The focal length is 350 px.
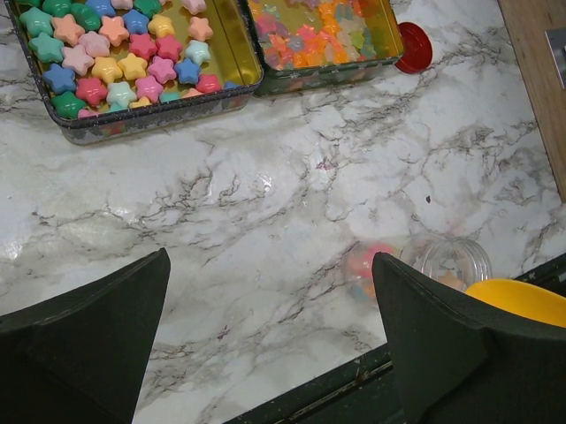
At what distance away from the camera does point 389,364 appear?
1.280 ft

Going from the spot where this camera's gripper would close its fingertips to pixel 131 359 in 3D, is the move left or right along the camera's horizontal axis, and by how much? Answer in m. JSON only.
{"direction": "left", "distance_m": 0.044}

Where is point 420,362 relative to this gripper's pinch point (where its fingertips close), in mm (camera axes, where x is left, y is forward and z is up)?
(-45, -51, -23)

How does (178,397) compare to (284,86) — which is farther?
(284,86)

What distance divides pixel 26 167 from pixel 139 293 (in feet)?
0.76

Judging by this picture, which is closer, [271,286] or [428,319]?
[428,319]

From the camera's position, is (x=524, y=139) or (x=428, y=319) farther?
(x=524, y=139)

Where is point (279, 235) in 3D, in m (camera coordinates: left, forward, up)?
(0.006, 0.351, -0.019)

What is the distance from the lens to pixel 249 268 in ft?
1.10

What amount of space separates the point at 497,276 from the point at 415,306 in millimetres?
441

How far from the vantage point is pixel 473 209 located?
460 millimetres

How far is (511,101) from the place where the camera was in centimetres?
51.8

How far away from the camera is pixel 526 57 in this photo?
0.53 m

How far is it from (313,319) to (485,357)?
0.979 ft

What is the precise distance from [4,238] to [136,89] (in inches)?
6.26

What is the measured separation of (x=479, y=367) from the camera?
0.224 feet

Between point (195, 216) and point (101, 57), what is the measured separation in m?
0.16

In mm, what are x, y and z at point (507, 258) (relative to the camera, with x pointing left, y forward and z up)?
(-306, 474, -58)

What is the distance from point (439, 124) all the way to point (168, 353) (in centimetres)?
41.9

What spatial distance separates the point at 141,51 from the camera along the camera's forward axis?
301 millimetres

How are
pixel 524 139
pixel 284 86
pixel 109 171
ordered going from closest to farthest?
pixel 109 171
pixel 284 86
pixel 524 139

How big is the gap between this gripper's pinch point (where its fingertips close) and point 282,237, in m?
0.20

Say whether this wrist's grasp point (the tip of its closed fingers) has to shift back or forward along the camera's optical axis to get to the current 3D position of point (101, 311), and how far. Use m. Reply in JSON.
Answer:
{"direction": "back", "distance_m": 0.055}

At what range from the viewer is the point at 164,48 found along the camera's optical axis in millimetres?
309

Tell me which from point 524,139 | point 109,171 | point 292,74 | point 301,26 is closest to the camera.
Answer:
point 109,171

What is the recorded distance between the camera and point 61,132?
0.29m

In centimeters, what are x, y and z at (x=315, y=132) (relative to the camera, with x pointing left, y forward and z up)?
(-3.2, 38.0, 9.2)
